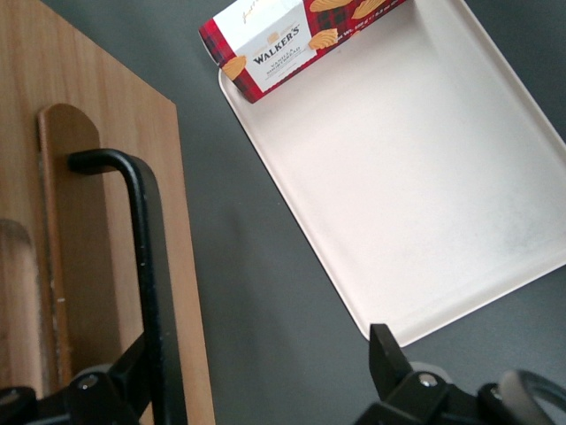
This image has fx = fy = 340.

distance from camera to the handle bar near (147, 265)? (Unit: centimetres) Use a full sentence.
From the lens, the handle bar near (147, 265) is about 12.2 centimeters away.
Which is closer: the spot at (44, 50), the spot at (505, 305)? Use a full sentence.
The nearer to the camera, of the spot at (44, 50) and the spot at (505, 305), is the spot at (44, 50).
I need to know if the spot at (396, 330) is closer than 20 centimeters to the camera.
no
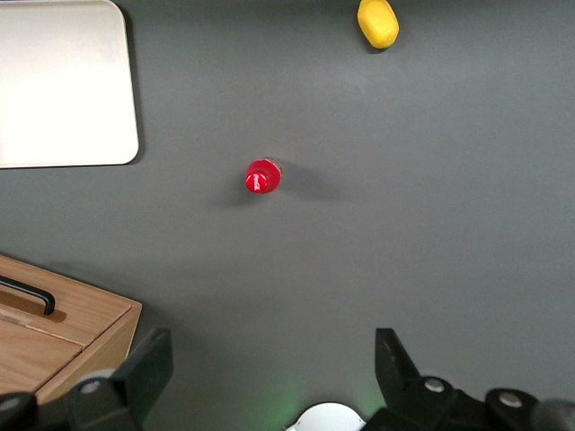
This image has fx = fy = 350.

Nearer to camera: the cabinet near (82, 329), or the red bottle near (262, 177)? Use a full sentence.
Checking the cabinet near (82, 329) against the red bottle near (262, 177), the one with less depth is the red bottle.
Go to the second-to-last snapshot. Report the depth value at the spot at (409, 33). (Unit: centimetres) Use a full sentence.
The camera sees the spot at (409, 33) at a depth of 37.1 centimeters.
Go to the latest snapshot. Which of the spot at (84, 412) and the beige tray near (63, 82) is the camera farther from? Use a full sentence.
Comparing how far the spot at (84, 412) and the beige tray near (63, 82) are from the camera, the farther is the beige tray near (63, 82).
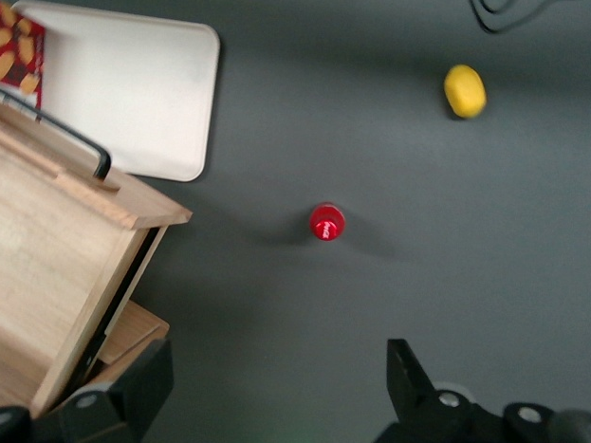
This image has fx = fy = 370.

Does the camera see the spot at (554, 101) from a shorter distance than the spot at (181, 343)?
yes
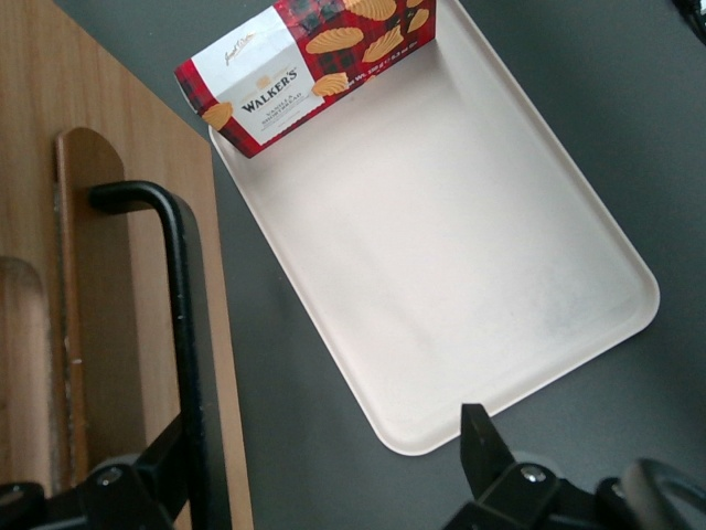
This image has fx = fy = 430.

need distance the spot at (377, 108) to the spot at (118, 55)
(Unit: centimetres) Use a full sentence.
distance from the spot at (377, 108) to the spot at (118, 55) is roughly 29.1 centimeters
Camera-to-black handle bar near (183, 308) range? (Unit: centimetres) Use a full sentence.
The image puts the black handle bar near (183, 308) at a depth of 12.6 centimeters.
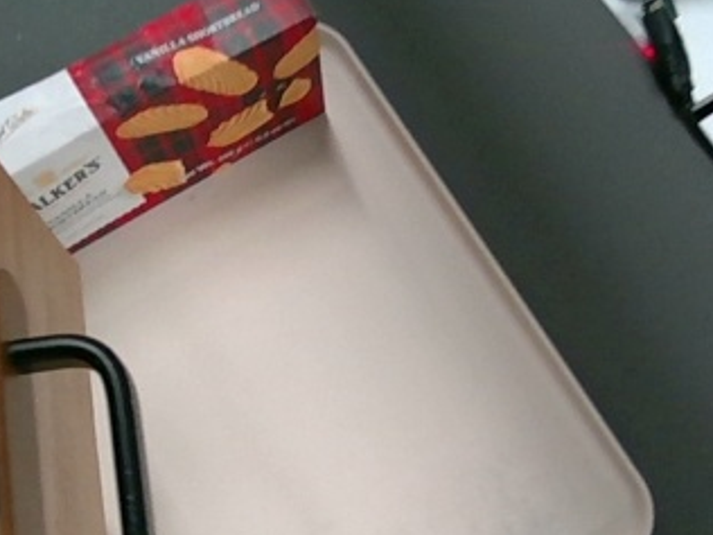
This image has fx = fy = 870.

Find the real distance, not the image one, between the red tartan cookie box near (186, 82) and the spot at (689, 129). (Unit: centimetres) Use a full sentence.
In the real scene, the red tartan cookie box near (186, 82) and the spot at (689, 129) are separated by 31.2 centimeters, point to point.
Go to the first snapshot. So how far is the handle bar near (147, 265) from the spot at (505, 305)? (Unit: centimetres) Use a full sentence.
Measured point to point, the handle bar near (147, 265) and the spot at (505, 305) are 36.4 centimeters apart.
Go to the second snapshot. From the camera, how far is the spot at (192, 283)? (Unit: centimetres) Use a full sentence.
The estimated depth of the spot at (192, 283) from the camera is 67.0 centimeters.
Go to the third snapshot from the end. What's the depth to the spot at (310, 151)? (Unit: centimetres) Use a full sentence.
The image puts the spot at (310, 151) at a depth of 63.8 centimeters.
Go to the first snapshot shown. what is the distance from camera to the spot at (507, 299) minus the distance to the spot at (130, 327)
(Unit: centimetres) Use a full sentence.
Subtracting the depth of the spot at (130, 327) from that of the spot at (507, 299) gives 18.2 centimeters.
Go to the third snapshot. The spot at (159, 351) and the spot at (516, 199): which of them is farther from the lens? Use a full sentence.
Measured from the camera, the farther of the spot at (159, 351) and the spot at (516, 199) is the spot at (516, 199).
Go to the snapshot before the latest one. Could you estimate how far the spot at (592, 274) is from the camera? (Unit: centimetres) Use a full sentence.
Judging by eye, the spot at (592, 274) is 36.5 centimeters from the camera.
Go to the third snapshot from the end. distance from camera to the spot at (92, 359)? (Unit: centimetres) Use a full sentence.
The spot at (92, 359) lies at roughly 45.6 centimeters from the camera.
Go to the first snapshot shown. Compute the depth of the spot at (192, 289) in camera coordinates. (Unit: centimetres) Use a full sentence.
The range from the camera to the spot at (192, 289) is 23.4 centimeters.
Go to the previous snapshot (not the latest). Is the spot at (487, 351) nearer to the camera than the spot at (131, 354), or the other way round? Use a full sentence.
Depth-wise, of the spot at (131, 354) and the spot at (487, 351), the nearer is the spot at (131, 354).
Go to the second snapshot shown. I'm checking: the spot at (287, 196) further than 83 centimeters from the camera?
no
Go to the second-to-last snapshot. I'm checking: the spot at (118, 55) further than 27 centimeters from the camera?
yes
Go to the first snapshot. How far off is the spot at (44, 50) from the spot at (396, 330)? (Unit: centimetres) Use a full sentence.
The spot at (44, 50) lies at a distance from the spot at (396, 330) of about 37.1 centimeters.
